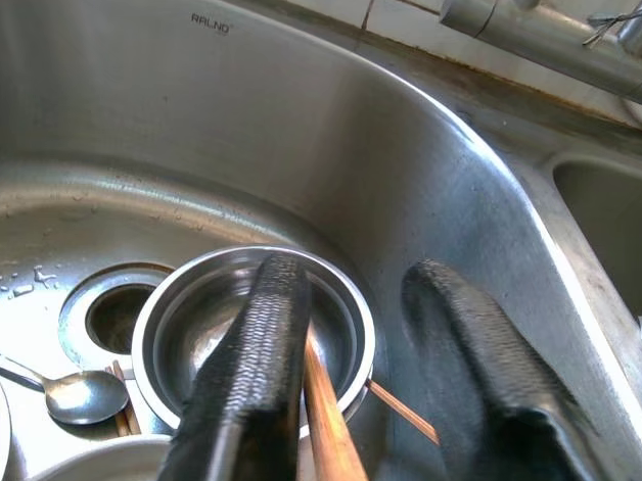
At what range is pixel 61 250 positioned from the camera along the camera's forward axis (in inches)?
14.02

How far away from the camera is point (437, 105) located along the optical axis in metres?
0.305

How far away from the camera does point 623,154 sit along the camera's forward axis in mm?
347

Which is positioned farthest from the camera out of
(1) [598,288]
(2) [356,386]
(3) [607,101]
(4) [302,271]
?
(3) [607,101]

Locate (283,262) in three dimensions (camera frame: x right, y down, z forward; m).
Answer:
(-0.008, 0.005, 0.089)

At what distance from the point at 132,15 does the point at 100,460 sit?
30.8 cm

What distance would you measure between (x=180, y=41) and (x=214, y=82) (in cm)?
3.9

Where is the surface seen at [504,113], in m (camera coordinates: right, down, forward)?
(0.148, -0.102, 0.332)

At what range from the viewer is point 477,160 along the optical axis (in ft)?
0.894

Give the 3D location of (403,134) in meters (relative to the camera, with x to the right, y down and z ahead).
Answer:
(0.063, -0.082, 0.318)

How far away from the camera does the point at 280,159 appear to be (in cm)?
38.6

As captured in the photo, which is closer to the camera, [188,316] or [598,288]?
[598,288]

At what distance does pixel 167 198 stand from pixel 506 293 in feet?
1.053

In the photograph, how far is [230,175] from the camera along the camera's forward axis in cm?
40.7

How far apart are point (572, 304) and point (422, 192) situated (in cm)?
14.5

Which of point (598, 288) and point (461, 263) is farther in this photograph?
point (461, 263)

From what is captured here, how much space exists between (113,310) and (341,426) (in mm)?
327

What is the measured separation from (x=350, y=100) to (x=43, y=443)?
0.313 m

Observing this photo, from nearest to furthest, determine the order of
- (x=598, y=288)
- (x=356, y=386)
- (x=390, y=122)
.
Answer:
1. (x=598, y=288)
2. (x=356, y=386)
3. (x=390, y=122)

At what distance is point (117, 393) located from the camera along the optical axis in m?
0.277

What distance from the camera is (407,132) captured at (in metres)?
0.316

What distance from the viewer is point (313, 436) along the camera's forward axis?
63 mm

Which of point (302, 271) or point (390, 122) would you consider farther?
point (390, 122)
